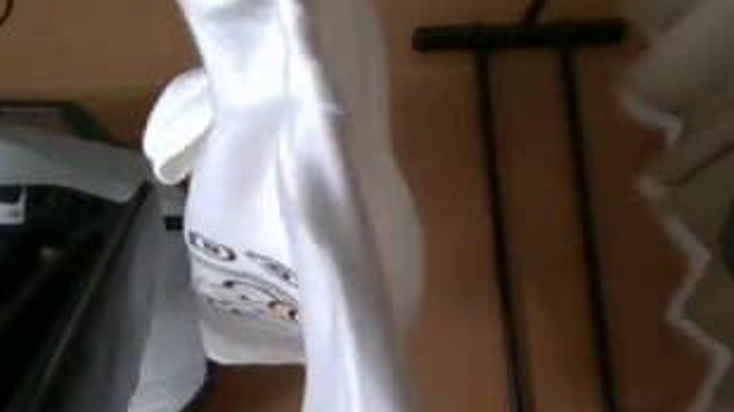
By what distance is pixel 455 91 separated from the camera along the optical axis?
4.638 feet

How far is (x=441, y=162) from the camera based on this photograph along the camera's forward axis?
1383mm

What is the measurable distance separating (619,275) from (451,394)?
0.376m

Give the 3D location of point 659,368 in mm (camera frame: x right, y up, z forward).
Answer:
(526, -291, 1336)

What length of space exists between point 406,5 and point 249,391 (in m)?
0.756

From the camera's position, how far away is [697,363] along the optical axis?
4.403ft

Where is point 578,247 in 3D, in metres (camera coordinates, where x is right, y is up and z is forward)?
(0.382, -0.075, 1.361)

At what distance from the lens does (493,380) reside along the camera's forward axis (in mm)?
1309

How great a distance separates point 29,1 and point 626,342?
1215 mm

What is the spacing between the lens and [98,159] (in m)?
1.078

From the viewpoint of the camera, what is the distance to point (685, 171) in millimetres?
1378

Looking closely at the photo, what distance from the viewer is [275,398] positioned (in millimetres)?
1329

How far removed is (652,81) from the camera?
4.540 feet

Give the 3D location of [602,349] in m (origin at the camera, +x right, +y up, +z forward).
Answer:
(0.416, -0.252, 1.317)

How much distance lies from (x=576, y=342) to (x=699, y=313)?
239 millimetres

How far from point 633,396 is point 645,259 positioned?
25.0 centimetres

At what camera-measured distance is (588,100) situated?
143.3 centimetres

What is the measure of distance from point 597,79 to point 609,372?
1.796 feet
